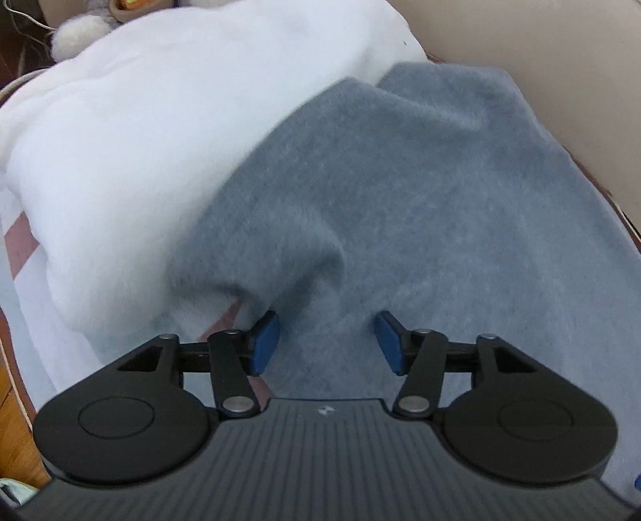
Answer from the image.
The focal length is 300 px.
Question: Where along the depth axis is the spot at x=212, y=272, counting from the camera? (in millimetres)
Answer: ~132mm.

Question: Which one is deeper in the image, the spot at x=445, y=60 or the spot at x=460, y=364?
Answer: The spot at x=445, y=60.

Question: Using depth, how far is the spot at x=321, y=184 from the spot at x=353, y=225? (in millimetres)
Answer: ~26mm.

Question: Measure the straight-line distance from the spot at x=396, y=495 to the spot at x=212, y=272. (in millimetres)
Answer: ~120mm.

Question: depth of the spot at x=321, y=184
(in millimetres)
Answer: ~141mm.

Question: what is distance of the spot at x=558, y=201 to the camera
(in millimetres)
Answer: ~192mm.

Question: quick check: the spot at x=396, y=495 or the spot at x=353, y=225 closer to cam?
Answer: The spot at x=396, y=495.

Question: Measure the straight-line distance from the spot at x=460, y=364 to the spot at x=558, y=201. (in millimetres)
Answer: ~203mm.

